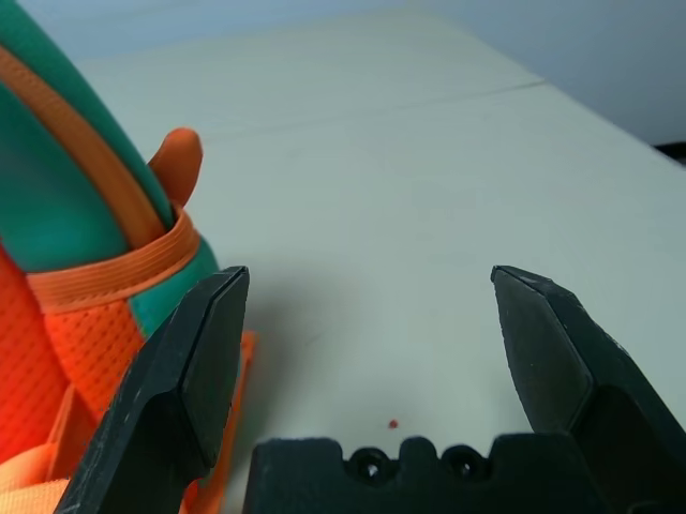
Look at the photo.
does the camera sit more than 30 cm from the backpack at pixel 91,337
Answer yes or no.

no

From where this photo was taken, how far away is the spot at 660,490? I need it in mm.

~65 mm

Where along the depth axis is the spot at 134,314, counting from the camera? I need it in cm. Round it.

~13 cm

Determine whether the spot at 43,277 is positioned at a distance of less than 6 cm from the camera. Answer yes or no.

no

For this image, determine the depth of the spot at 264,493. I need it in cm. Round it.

~6 cm

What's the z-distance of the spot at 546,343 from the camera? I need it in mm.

~95 mm

